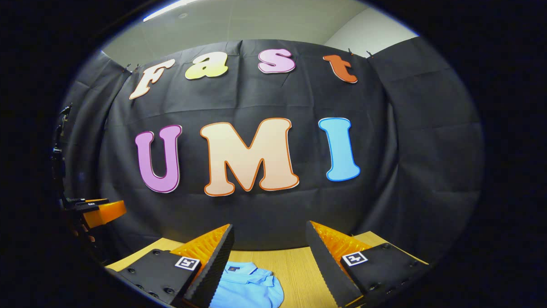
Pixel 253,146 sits 525 mm from the camera.
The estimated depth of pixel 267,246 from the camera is 489 mm.
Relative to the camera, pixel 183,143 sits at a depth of 492 mm.
